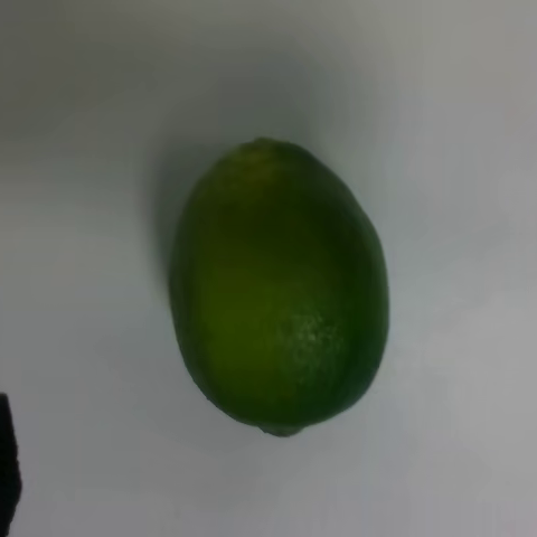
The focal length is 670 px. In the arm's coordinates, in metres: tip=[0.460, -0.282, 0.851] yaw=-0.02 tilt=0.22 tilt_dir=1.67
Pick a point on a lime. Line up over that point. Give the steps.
Lime: pixel (280, 285)
Spot straight below the gripper: (310, 363)
Gap right in the picture ~ -0.007 m
Gap up in the picture ~ 0.019 m
Picture right, in the arm's axes = (cos(yaw), sin(yaw)) = (cos(-0.02), sin(-0.02)) = (1.000, -0.020)
Picture up, in the arm's axes = (-sin(yaw), cos(yaw)) = (0.020, 1.000)
Move = gap right * picture right + gap up * picture up = -0.007 * (1.000, -0.020) + 0.019 * (0.020, 1.000) = (-0.007, 0.019) m
Goal = tip + move = (0.460, -0.282) + (-0.007, 0.019) = (0.453, -0.263) m
Length of the move = sqrt((-0.007)**2 + 0.019**2) = 0.02025 m
Lined up before moving (within 0.02 m)? 0.02025 >= 0.02, so no
